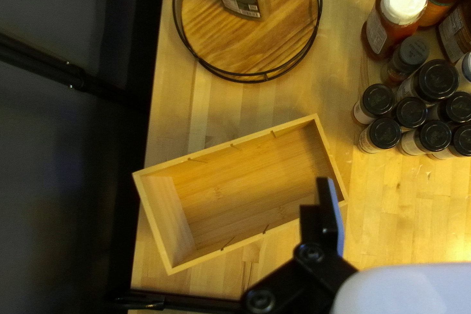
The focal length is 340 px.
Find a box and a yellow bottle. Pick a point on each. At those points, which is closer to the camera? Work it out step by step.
Box: pixel (224, 193), depth ≈ 57.2 cm
Yellow bottle: pixel (241, 3), depth ≈ 51.0 cm
Comparison: 51.0 < 57.2
Closer to the camera: yellow bottle
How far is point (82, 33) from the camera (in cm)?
64.0
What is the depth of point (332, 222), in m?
0.11
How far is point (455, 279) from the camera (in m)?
0.08
